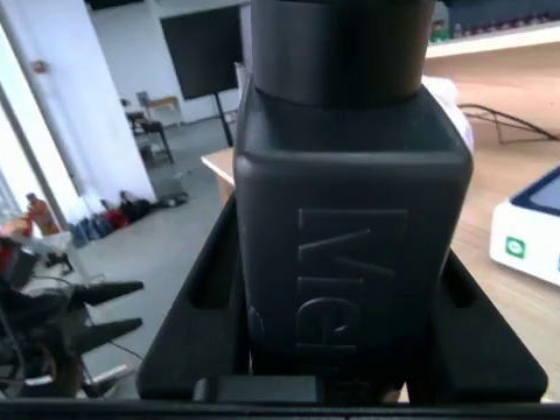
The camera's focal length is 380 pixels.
**Farther one, the surface at x=386, y=62 or the surface at x=473, y=210? Return JSON.**
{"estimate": "surface at x=473, y=210"}

**From this vantage point, how far off is the surface at x=174, y=373? Give it in centimeters. Return JSON.**
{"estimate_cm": 6.8}

**Tell me the distance from the viewpoint to the surface at x=376, y=61. Give it in centimeters. Return JSON.**
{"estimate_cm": 6.1}

